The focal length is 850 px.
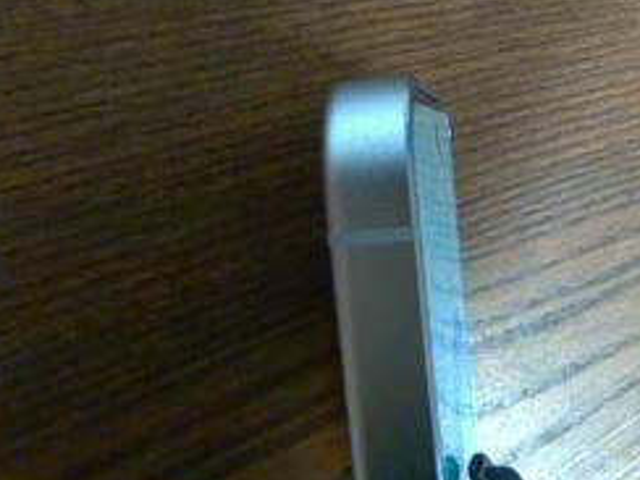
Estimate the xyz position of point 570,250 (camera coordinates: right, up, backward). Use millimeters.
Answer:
(48, -2, -158)

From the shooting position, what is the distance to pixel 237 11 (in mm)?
118

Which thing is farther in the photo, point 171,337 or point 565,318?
point 565,318

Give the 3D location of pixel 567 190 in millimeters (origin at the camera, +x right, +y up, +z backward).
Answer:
(47, 9, -157)

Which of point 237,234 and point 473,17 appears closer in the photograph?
point 237,234

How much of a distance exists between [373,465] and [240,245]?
0.169ft

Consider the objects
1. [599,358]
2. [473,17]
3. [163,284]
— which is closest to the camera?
[163,284]

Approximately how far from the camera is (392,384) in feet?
0.23

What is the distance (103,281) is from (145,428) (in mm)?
20

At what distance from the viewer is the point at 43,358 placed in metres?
0.10

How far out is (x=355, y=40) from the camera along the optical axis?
12.9 centimetres

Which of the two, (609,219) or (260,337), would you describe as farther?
(609,219)

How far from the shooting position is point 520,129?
0.15 metres

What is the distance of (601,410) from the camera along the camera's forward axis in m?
0.16

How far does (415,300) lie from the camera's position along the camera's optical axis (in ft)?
0.23

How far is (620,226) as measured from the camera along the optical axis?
0.546 feet

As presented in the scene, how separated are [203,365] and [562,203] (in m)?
0.08

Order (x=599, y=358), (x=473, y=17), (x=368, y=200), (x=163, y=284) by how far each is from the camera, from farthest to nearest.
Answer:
(x=599, y=358), (x=473, y=17), (x=163, y=284), (x=368, y=200)

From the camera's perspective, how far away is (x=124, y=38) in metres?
0.11

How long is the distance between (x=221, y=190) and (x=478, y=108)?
0.05m

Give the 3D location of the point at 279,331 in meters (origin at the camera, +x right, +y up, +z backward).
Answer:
(-0.005, -0.013, -0.123)

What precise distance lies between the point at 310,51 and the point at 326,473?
0.203ft

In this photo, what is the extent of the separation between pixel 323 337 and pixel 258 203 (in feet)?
0.07
